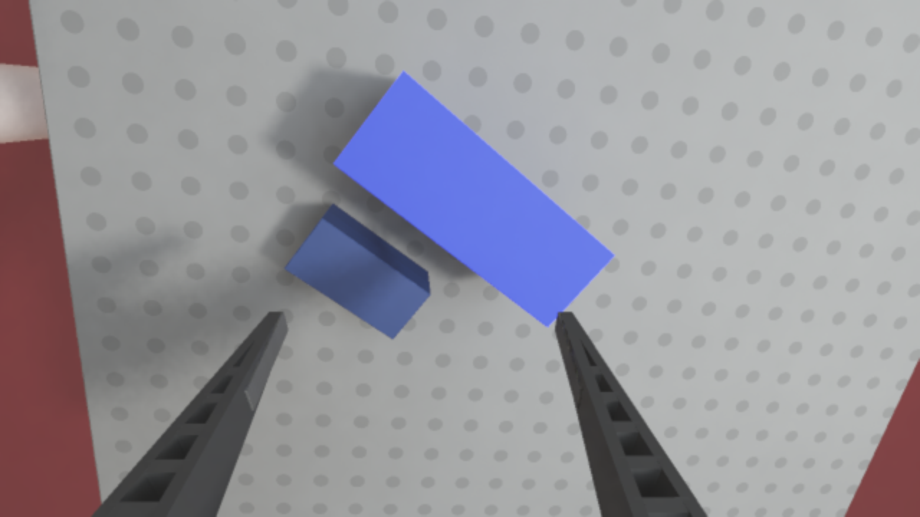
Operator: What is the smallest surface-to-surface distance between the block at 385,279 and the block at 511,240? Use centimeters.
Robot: 3
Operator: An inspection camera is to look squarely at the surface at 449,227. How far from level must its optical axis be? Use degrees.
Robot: 90
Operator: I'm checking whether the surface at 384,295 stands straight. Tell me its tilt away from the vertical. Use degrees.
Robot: 90
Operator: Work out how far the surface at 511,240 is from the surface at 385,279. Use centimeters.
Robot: 8
